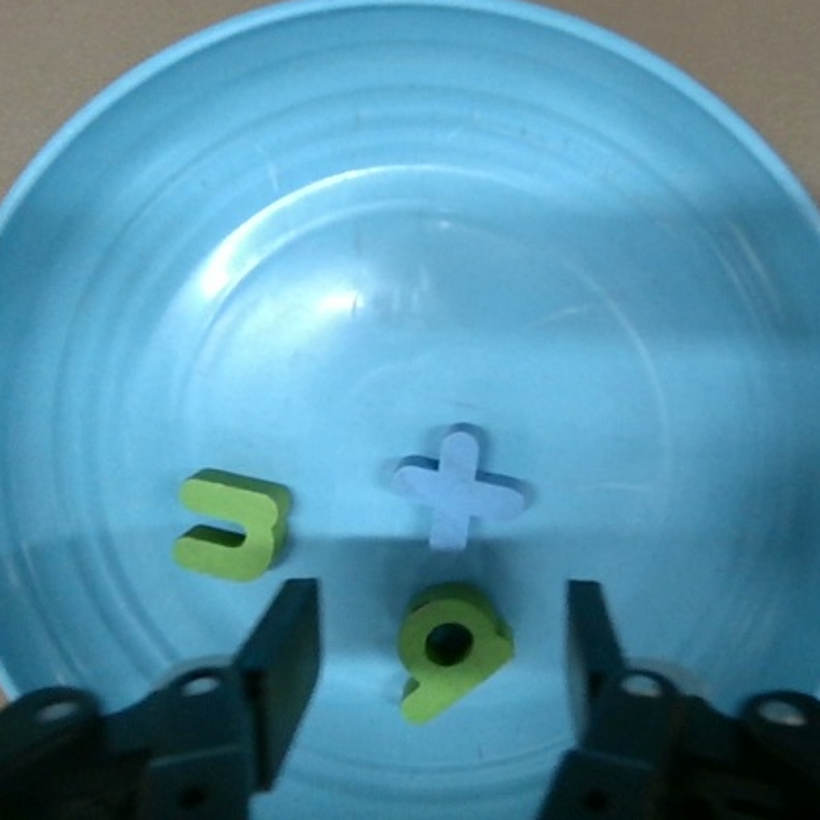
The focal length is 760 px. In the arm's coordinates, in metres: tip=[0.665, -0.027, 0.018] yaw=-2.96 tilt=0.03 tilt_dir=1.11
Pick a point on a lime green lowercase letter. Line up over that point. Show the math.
Lime green lowercase letter: at (452, 651)
Where the gripper would land: (443, 622)
Offset right in the image ~ 0.002 m
Offset up in the image ~ -0.008 m
Image right, in the arm's axes = (cos(yaw), sin(yaw)) = (cos(-2.96), sin(-2.96)) = (-0.984, -0.181)
Image up, in the arm's axes = (-sin(yaw), cos(yaw)) = (0.181, -0.984)
Move = offset right * image right + offset up * image up = 0.002 * (-0.984, -0.181) + (-0.008) * (0.181, -0.984) = (-0.003, 0.008) m
Goal = tip + move = (0.665, -0.027) + (-0.003, 0.008) = (0.662, -0.019) m
Distance to move = sqrt((-0.003)**2 + 0.008**2) = 0.009 m
Lined up already (within 0.02 m)? 0.009 < 0.02, so yes
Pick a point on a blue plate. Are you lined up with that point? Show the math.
Blue plate: at (425, 141)
Where the gripper would land: (443, 622)
Offset right in the image ~ -0.001 m
Offset up in the image ~ 0.109 m
Image right, in the arm's axes = (cos(yaw), sin(yaw)) = (cos(-2.96), sin(-2.96)) = (-0.984, -0.181)
Image up, in the arm's axes = (-sin(yaw), cos(yaw)) = (0.181, -0.984)
Move = offset right * image right + offset up * image up = -0.001 * (-0.984, -0.181) + 0.109 * (0.181, -0.984) = (0.021, -0.107) m
Goal = tip + move = (0.665, -0.027) + (0.021, -0.107) = (0.686, -0.134) m
Distance to move = sqrt(0.021**2 + (-0.107)**2) = 0.109 m
Lined up (within 0.02 m)? 0.109 >= 0.02, so no
